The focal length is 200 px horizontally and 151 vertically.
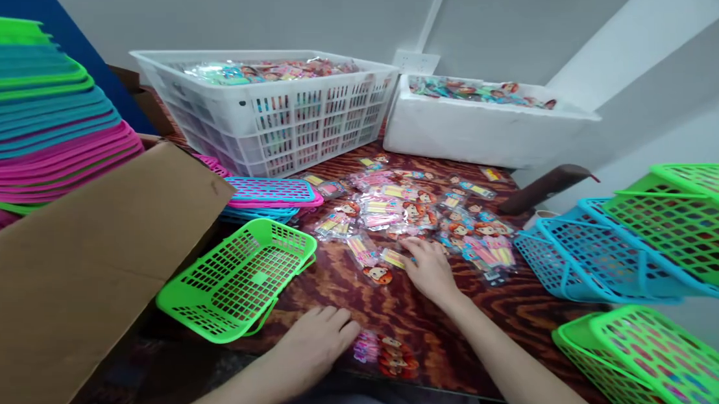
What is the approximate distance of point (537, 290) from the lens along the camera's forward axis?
1.512 ft

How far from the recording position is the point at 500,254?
500mm

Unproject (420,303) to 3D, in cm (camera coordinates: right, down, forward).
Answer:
(11.0, 24.9, 38.7)

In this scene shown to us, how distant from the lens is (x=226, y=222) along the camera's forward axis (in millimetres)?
438

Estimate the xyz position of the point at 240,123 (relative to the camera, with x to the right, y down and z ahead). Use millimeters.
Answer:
(-231, -204, 372)

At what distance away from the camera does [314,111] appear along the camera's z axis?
19.43 inches

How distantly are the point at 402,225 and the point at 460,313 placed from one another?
0.243 m

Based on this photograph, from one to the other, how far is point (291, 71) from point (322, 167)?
0.333 meters

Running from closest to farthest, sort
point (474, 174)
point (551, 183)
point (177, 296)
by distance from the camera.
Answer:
point (177, 296) → point (551, 183) → point (474, 174)

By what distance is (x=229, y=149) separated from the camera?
1.443 ft

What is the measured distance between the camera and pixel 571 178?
0.499 meters

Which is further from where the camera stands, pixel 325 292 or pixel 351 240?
pixel 351 240

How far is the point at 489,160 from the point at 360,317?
798 millimetres

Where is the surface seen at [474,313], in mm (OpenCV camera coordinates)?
(155, 203, 294)

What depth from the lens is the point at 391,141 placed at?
2.433ft

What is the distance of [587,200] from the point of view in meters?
0.402

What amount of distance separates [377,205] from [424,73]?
2.642 feet

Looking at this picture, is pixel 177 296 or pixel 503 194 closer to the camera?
pixel 177 296

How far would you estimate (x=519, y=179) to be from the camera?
3.162ft

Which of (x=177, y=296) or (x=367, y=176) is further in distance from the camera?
(x=367, y=176)

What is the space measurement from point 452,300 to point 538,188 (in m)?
0.431

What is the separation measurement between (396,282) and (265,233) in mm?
289

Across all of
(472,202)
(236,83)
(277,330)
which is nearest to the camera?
(277,330)
